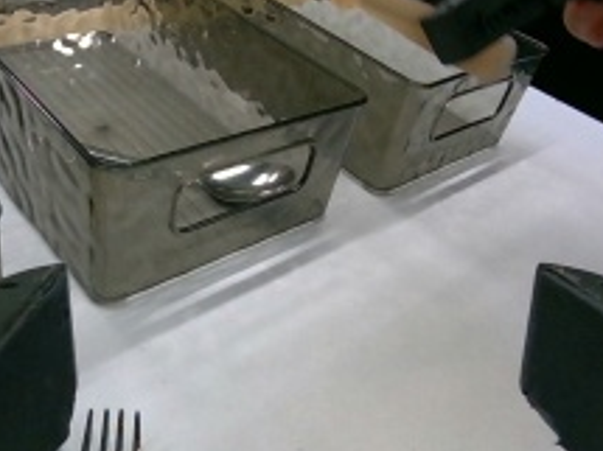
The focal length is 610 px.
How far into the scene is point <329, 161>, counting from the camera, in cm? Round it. 32 centimeters
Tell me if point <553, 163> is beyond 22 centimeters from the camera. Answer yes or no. yes
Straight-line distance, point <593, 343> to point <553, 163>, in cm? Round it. 43 centimeters
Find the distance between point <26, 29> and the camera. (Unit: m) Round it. 0.43 meters
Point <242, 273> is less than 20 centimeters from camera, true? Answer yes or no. no
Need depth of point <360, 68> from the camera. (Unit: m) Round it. 0.36 meters
